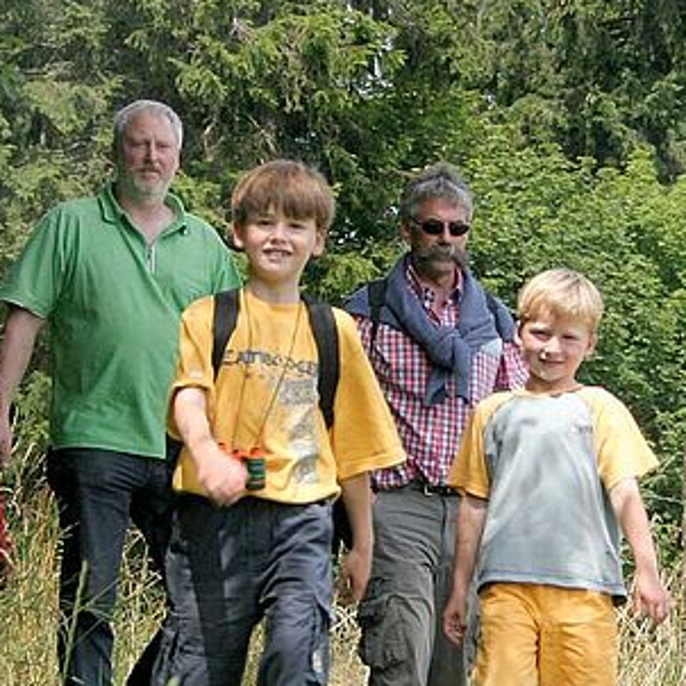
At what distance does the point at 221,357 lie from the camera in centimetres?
633

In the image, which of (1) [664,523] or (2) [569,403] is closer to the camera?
(2) [569,403]

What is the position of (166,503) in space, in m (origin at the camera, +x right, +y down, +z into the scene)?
(-0.56, 0.51, 7.23)

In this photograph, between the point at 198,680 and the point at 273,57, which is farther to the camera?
the point at 273,57

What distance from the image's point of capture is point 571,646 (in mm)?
6771

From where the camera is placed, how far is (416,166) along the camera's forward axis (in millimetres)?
32655

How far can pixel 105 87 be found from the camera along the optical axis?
105 ft

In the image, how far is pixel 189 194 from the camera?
97.8 feet

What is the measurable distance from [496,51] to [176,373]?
28381mm

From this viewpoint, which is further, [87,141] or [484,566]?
[87,141]

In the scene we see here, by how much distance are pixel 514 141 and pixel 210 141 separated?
5.15m

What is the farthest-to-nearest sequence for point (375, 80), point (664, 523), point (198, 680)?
point (375, 80)
point (664, 523)
point (198, 680)

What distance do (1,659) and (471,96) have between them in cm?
2706

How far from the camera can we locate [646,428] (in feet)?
115

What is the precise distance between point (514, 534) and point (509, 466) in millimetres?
208

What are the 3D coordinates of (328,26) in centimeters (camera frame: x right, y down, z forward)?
(-20, -432, 3127)

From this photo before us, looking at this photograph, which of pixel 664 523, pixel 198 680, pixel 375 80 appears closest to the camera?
pixel 198 680

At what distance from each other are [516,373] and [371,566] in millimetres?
912

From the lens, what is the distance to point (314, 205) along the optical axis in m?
6.36

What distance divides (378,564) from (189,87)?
24.0 meters

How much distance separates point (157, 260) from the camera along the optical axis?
7.40 meters

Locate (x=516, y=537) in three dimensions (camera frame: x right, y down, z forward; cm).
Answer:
(53, 59, 684)

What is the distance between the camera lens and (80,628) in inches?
281
